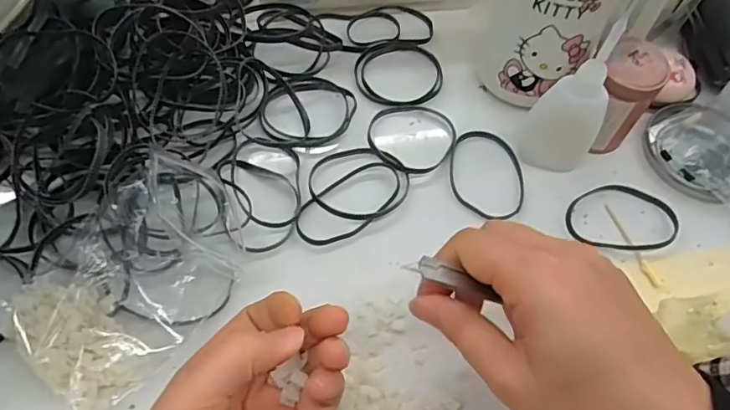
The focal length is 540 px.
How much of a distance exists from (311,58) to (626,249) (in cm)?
25.2

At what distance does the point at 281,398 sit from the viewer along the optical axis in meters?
0.24

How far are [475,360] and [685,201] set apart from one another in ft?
0.68

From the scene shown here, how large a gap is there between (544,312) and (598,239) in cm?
15.3

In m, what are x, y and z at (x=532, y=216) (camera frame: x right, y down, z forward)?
(0.106, 0.007, 0.340)

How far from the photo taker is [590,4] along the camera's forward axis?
0.31m

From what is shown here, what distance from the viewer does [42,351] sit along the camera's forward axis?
26.9 cm

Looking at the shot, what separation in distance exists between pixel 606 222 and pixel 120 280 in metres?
0.29

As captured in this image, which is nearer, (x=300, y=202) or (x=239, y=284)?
(x=239, y=284)

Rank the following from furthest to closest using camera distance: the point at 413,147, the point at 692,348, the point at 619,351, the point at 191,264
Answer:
the point at 413,147, the point at 191,264, the point at 692,348, the point at 619,351

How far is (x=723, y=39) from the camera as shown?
1.452 feet

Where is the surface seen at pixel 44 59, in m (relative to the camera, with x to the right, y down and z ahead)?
(-0.207, -0.094, 0.347)

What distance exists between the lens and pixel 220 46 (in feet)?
1.22

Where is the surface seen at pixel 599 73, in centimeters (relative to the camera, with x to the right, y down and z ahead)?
(13.2, -7.4, 30.2)

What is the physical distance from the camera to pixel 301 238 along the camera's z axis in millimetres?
321

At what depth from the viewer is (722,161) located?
37.0cm

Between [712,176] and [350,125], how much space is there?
244 millimetres

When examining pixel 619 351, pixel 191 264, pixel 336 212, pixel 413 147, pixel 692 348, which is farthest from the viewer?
pixel 413 147

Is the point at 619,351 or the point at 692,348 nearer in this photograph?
the point at 619,351

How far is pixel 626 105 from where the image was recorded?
0.33 metres

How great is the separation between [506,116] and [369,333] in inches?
7.40

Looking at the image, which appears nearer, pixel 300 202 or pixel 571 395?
pixel 571 395

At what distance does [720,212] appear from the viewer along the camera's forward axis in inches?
13.43
